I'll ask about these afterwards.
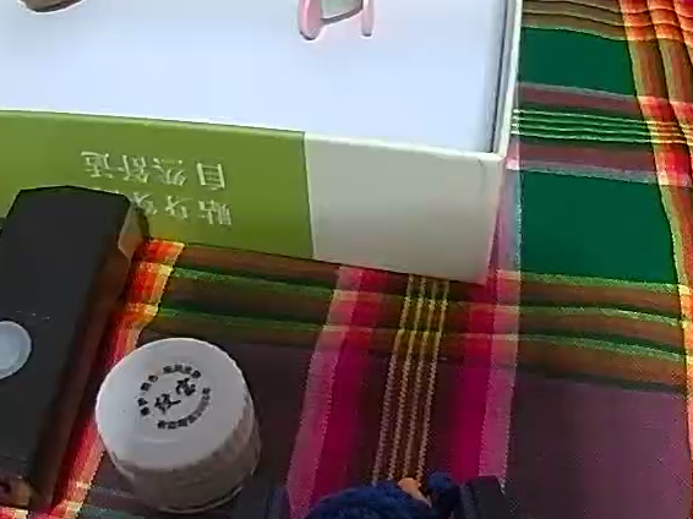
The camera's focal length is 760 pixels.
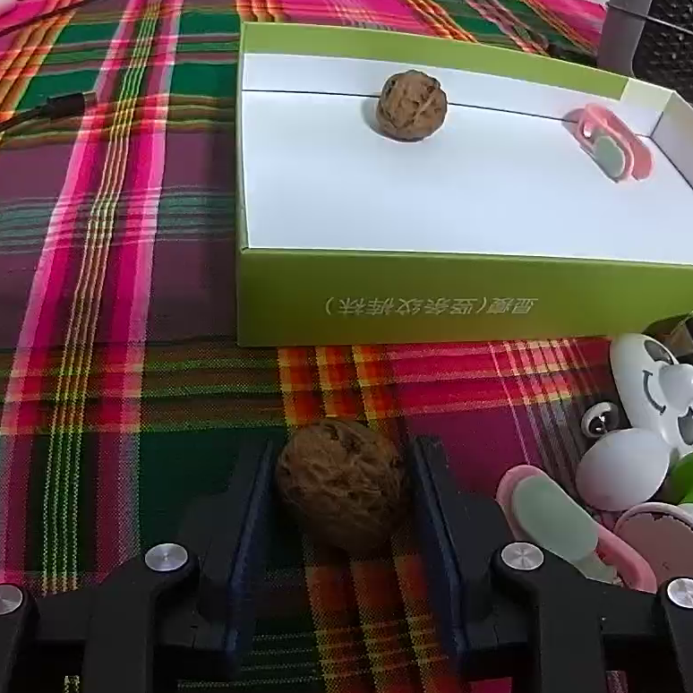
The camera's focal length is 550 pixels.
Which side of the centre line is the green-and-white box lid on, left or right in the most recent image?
Right.

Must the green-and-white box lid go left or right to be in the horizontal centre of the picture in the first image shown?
Right.

